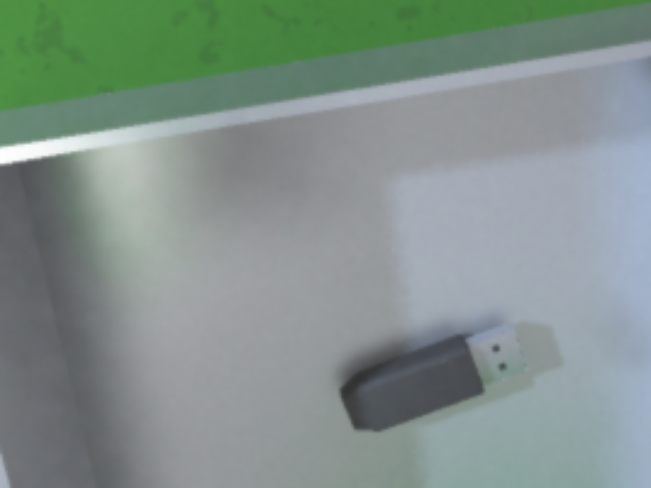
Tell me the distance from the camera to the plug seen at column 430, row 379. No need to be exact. 231 mm
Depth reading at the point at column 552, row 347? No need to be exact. 242 mm
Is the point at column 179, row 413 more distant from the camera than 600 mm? No
